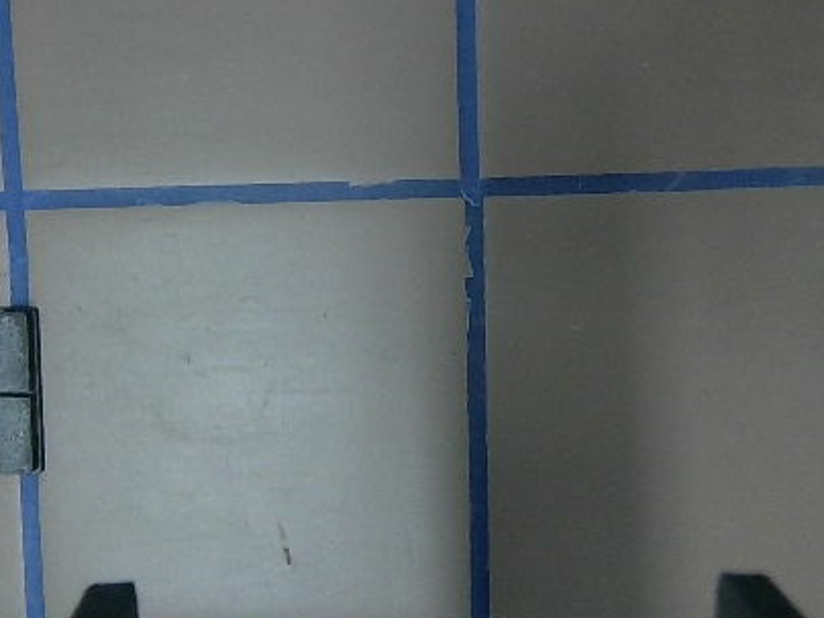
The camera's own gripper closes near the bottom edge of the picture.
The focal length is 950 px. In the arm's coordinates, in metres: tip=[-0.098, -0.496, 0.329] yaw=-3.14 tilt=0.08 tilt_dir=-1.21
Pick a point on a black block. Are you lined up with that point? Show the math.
Black block: pixel (3, 388)
Going straight down, the gripper lands at: (396, 343)
Error right in the image ≈ -0.207 m
Error up in the image ≈ -0.020 m
Image right, in the arm's axes = (cos(yaw), sin(yaw)) = (cos(-3.14), sin(-3.14)) = (-1.000, -0.002)
Image up, in the arm's axes = (-sin(yaw), cos(yaw)) = (0.002, -1.000)
Move = error right × image right + error up × image up = -0.207 × (-1.000, -0.002) + (-0.020) × (0.002, -1.000) = (0.207, 0.020) m
Goal = tip + move = (-0.098, -0.496) + (0.207, 0.020) = (0.109, -0.476) m
Length of the move = √(0.207² + 0.020²) = 0.208 m
Lined up (within 0.02 m)? 0.208 ≥ 0.02, so no
